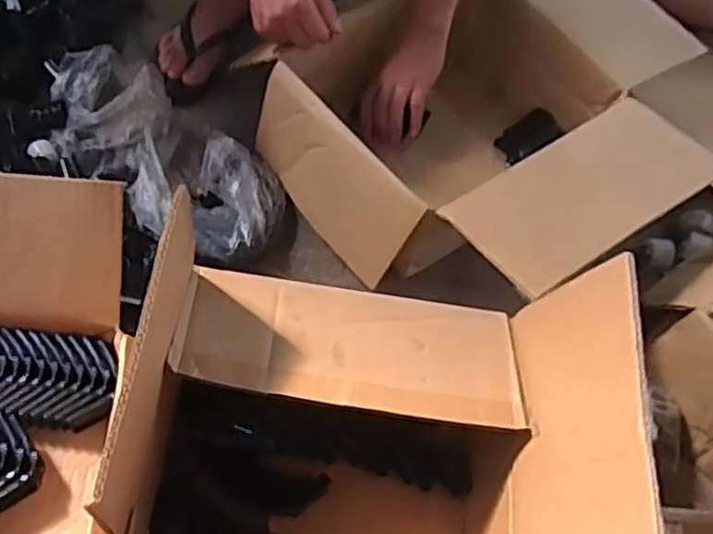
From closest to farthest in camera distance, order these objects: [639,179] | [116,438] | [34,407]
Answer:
[116,438], [34,407], [639,179]

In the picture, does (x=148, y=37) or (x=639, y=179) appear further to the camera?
(x=148, y=37)

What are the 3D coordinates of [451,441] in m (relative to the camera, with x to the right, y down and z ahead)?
(0.090, 0.180, 0.745)

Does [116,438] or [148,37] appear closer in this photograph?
[116,438]

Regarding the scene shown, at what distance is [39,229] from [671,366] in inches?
25.09

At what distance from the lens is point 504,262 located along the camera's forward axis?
0.72m

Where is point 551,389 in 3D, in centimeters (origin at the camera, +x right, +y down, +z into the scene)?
(15.3, 10.3, 61.7)

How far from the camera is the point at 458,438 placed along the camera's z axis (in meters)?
0.75

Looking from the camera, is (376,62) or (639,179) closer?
(639,179)

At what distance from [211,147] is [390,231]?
260 mm

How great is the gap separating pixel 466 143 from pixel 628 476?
1.852 feet

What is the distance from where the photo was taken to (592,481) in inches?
21.60

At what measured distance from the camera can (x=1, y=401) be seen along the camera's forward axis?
2.011ft

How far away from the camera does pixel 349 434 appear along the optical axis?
735 millimetres

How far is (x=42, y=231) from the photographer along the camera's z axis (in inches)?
24.07

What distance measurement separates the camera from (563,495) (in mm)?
568

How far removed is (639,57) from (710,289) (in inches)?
12.48

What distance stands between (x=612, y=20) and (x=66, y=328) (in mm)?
758

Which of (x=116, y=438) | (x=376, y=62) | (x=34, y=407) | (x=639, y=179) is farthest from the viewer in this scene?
(x=376, y=62)

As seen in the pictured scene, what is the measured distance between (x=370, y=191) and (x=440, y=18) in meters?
0.28

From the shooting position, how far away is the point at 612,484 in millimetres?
533

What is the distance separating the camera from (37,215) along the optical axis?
0.61 m

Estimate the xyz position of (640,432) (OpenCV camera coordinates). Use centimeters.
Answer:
(19.0, 11.7, 53.0)
